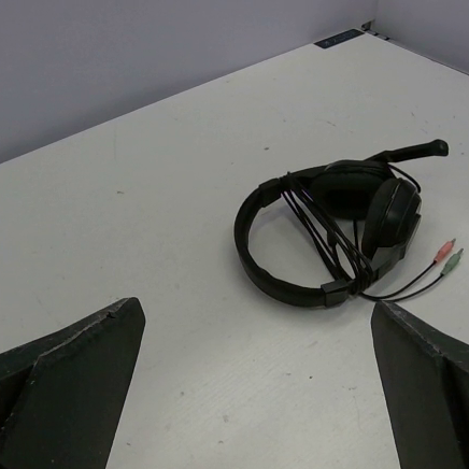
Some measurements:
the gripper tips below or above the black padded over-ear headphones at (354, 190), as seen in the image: Below.
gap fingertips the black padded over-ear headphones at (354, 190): 326 millimetres.
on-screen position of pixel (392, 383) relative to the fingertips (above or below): Below.
